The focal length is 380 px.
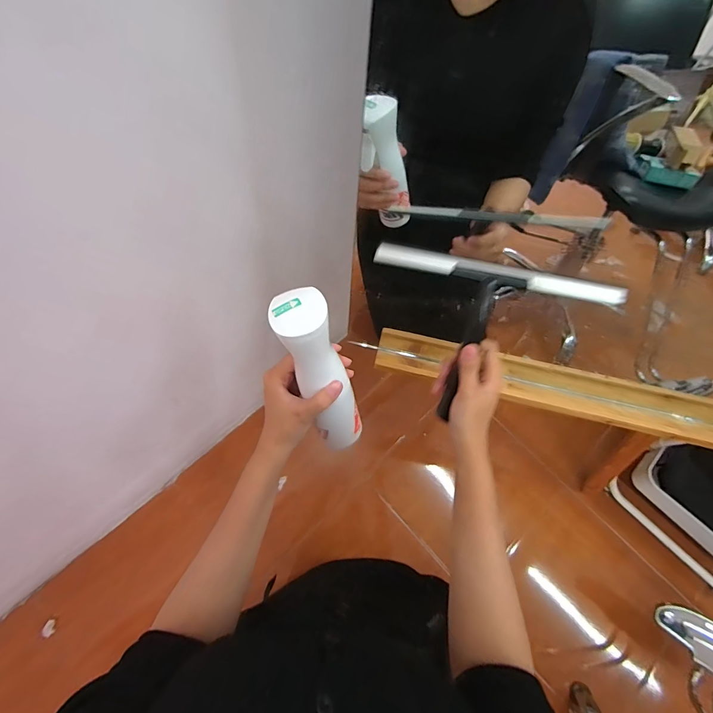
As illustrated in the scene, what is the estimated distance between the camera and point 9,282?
331mm

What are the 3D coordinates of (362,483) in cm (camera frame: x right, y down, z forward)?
(2.0, 40.6, 120.3)

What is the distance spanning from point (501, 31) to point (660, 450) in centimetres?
98.1

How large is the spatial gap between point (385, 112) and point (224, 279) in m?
0.34

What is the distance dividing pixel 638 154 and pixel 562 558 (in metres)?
1.19

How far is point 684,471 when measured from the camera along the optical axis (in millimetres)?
915

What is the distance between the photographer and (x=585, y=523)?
1093 millimetres

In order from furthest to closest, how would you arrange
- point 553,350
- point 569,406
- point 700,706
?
point 553,350 → point 700,706 → point 569,406

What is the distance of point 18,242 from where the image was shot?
0.32 m

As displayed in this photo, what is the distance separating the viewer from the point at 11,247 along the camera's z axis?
0.31 meters

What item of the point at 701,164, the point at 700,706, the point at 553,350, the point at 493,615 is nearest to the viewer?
the point at 493,615

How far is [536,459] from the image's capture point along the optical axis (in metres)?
1.18

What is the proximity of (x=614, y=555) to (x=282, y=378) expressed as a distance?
117.3cm

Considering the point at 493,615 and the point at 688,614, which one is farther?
the point at 688,614

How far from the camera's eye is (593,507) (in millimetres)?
1068

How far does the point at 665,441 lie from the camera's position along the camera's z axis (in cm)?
92.2

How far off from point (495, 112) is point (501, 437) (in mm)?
971

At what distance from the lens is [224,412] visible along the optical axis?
99.5cm

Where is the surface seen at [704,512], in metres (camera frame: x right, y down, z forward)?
(0.843, 0.378, 0.908)

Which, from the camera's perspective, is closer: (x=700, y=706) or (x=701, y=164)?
(x=700, y=706)

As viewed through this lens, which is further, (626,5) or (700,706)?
(626,5)

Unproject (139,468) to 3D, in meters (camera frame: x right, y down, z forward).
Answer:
(-0.507, 0.262, 0.877)

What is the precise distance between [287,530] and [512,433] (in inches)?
30.76
